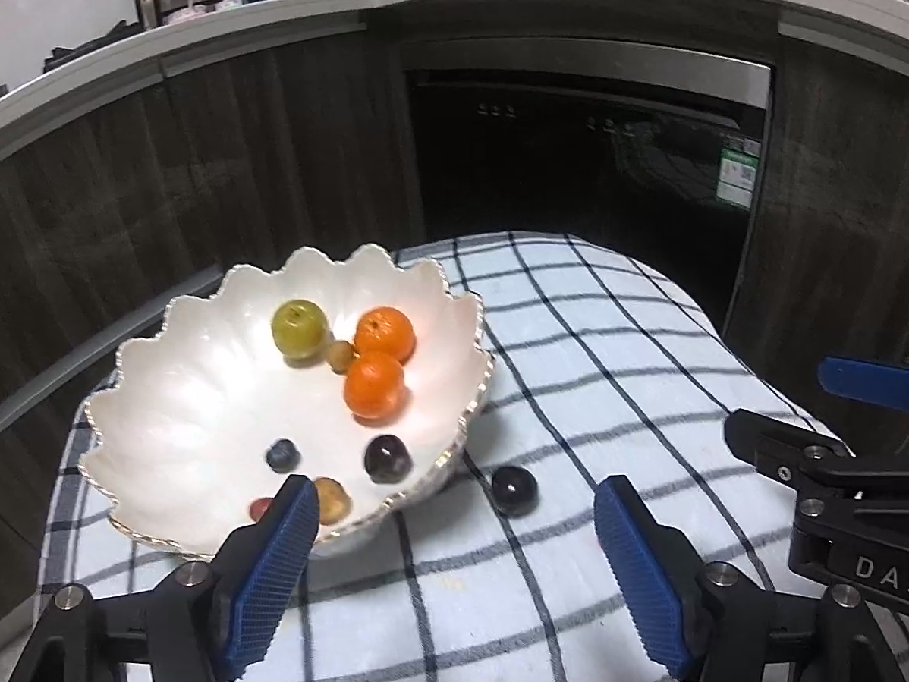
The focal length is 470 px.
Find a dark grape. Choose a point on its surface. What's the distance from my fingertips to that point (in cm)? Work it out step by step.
Where the fingertips would meet: at (454, 482), depth ≈ 13.1 cm
Dark grape: at (388, 457), depth ≈ 26.3 cm
Ahead = object depth - fingertip depth = 26.3 - 13.1 = 13.2 cm
Right of the fingertips ≈ -3.9 cm
Down from the fingertips ≈ 2.1 cm
Total distance = sqrt(ahead^2 + right^2 + down^2) = sqrt(13.2^2 + (-3.9)^2 + 2.1^2) = 13.9 cm
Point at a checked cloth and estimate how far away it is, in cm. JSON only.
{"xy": [614, 375], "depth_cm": 33.0}
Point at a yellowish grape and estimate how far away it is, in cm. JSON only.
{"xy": [331, 498], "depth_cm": 24.2}
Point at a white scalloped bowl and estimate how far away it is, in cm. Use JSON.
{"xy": [174, 391], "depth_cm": 32.1}
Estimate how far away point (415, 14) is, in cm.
61.1
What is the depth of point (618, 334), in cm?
36.4
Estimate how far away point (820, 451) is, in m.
0.10
